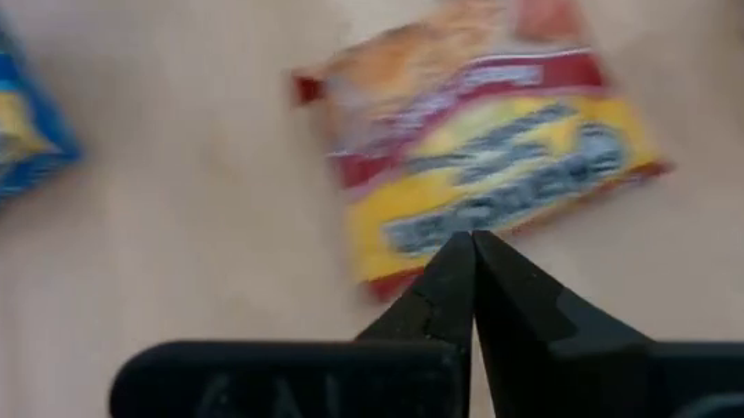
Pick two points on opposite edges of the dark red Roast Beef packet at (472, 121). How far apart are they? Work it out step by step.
Actual span ≈ 10.8 cm
Edge pixels: (340, 184), (599, 63)
Apparent span = √((599 - 340)² + (184 - 63)²) = 286 px
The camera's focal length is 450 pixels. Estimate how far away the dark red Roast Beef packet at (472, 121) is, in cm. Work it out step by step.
Depth = focal length × actual span / apparent span = 450 × 10.8 / 286 = 17.0 cm
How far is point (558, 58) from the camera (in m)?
0.171
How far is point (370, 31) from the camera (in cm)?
22.2
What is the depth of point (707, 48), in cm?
20.7
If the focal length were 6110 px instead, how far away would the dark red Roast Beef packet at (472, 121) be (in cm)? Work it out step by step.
Depth = focal length × actual span / apparent span = 6110 × 10.8 / 286 = 230.7 cm
